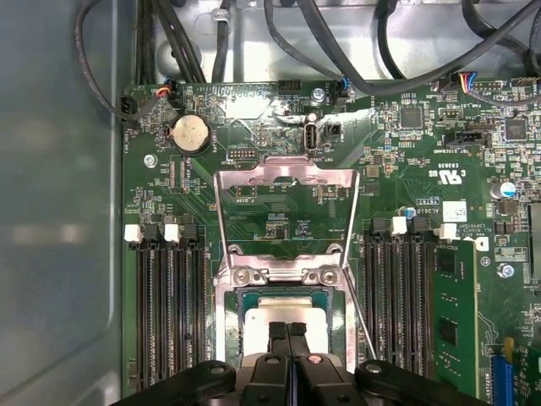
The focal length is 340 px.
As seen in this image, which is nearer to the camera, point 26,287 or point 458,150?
point 26,287

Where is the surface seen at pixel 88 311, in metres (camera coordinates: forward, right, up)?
(0.157, -0.085, -0.050)

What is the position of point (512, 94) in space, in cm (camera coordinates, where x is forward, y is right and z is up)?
(18.6, 13.7, 6.3)

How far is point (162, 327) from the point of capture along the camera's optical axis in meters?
0.181

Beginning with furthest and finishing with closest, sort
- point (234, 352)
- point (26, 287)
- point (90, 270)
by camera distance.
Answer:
point (234, 352) > point (90, 270) > point (26, 287)

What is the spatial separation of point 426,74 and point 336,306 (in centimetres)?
13.4

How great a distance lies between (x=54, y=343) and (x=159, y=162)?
0.327 ft

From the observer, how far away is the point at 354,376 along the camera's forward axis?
10.7cm

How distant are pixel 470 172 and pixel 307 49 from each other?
0.118 m

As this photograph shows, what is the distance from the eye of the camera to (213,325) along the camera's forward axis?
18.2cm

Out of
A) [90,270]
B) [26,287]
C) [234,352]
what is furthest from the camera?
[234,352]

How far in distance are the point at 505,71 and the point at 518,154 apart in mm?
53

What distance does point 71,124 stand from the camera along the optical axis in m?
0.146

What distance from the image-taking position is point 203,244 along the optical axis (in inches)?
7.28

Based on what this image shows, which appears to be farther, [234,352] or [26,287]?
[234,352]

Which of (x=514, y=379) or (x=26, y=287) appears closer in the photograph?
(x=26, y=287)

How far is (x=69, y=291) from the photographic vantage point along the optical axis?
144 mm

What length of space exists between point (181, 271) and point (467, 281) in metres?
0.141

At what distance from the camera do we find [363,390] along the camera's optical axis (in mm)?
105

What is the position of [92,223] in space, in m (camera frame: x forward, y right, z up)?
(0.163, -0.086, -0.008)

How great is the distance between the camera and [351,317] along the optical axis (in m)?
0.180

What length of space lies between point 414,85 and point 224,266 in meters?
0.141

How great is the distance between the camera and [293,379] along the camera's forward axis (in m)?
0.116
